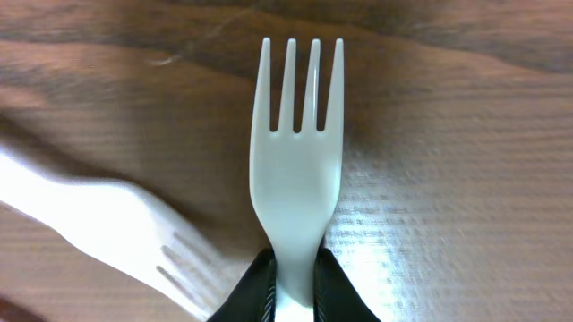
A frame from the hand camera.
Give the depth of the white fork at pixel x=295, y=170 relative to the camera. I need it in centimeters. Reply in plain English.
The white fork at pixel x=295, y=170 appears at a camera distance of 8.7 centimeters.
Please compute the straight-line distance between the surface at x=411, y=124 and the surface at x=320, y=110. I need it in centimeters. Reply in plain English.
A straight line from the surface at x=411, y=124 to the surface at x=320, y=110 would be 2.7 centimeters long.
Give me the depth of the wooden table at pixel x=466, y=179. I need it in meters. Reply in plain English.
The wooden table at pixel x=466, y=179 appears at a camera distance of 0.091 meters.
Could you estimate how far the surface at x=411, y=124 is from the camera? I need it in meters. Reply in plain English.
In camera coordinates, the surface at x=411, y=124 has a depth of 0.085 meters.
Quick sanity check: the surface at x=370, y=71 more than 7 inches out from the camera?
No.
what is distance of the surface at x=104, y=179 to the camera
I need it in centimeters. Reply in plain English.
The depth of the surface at x=104, y=179 is 9.1 centimeters.
